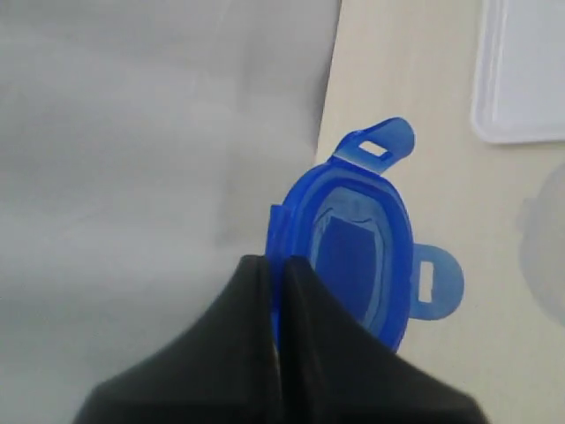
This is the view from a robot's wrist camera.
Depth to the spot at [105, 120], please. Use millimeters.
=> The spot at [105, 120] lies at roughly 468 mm from the camera.
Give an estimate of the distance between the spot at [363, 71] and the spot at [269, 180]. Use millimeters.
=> The vector from the spot at [363, 71] to the spot at [269, 180] has a length of 180 mm.
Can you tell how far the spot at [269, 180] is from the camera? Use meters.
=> The spot at [269, 180] appears at a camera distance of 0.567 m.
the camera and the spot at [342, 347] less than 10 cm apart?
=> Yes.
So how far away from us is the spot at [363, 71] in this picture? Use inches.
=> The spot at [363, 71] appears at a camera distance of 21.1 in.
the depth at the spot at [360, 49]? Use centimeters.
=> The distance between the lens and the spot at [360, 49] is 54.7 cm.
